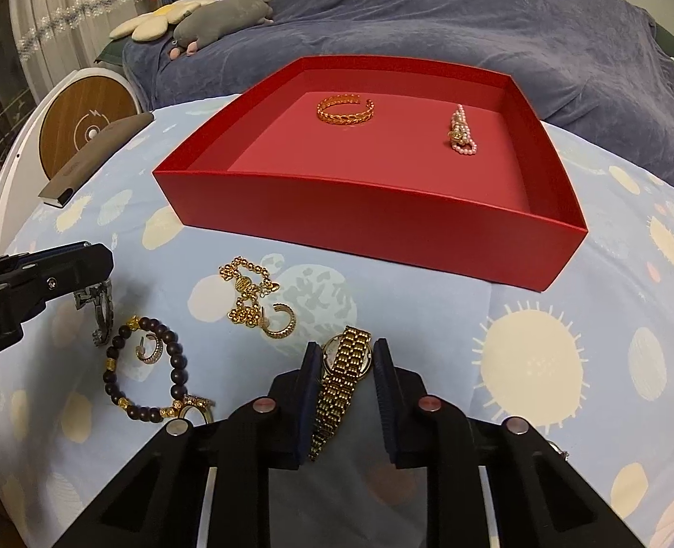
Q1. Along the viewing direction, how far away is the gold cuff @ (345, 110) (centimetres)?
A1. 26.6

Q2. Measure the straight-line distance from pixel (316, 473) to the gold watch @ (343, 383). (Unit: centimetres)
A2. 4.0

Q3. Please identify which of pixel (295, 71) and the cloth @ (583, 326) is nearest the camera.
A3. cloth @ (583, 326)

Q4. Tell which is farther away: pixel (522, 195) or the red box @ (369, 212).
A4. pixel (522, 195)

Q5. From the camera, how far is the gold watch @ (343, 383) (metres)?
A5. 0.115

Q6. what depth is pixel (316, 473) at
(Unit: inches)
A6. 3.8

